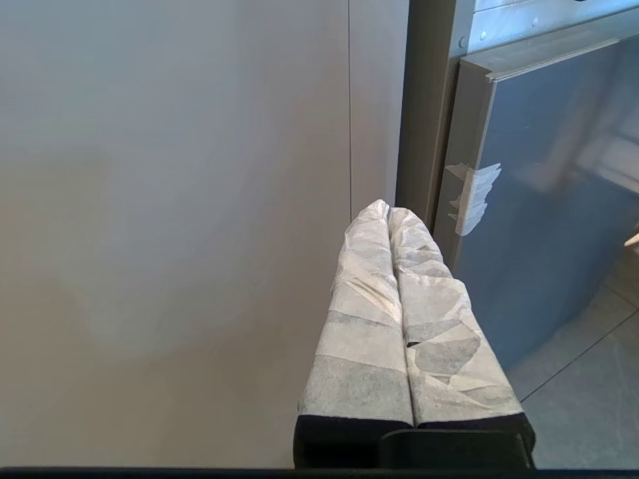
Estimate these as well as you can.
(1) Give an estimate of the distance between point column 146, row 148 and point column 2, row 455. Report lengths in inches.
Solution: 14.0 inches.
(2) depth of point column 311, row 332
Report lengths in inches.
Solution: 23.8 inches.
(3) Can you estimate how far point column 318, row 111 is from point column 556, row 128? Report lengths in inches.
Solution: 11.4 inches.
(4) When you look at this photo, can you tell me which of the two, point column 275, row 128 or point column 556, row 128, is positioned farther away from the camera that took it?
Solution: Point column 556, row 128.
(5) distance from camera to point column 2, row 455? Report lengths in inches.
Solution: 17.4 inches.
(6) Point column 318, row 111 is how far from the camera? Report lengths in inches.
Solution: 15.5 inches.
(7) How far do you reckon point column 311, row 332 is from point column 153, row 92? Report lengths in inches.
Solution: 15.4 inches.
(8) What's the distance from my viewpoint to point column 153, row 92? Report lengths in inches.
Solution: 12.2 inches.
